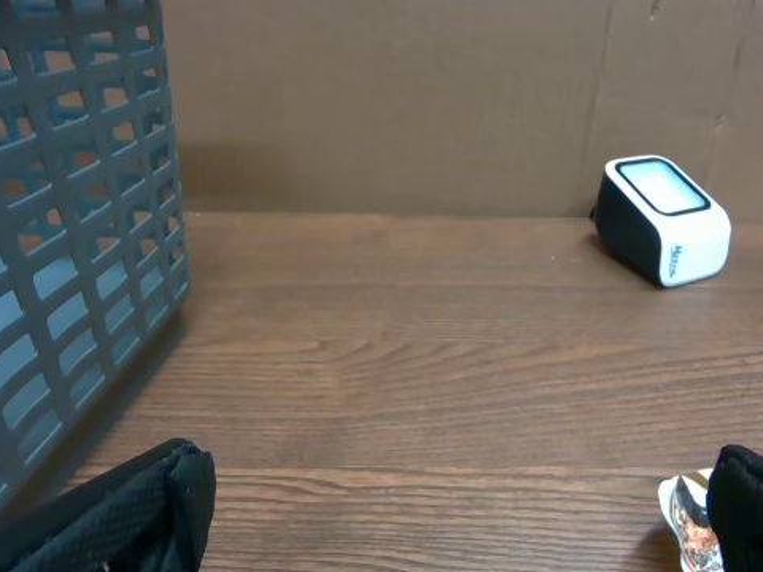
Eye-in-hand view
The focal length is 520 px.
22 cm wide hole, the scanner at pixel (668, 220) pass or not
yes
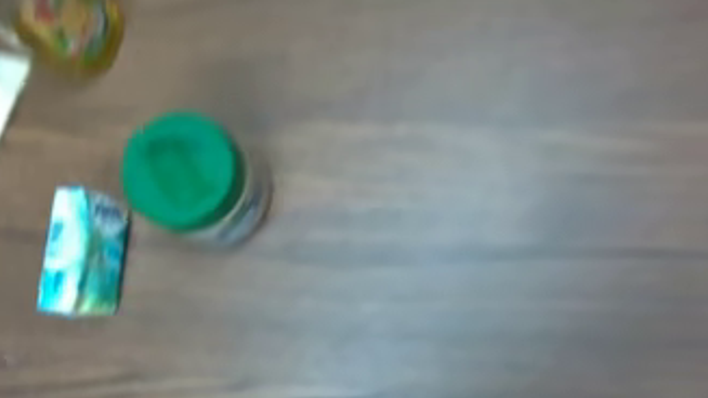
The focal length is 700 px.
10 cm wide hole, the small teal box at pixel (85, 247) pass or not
yes
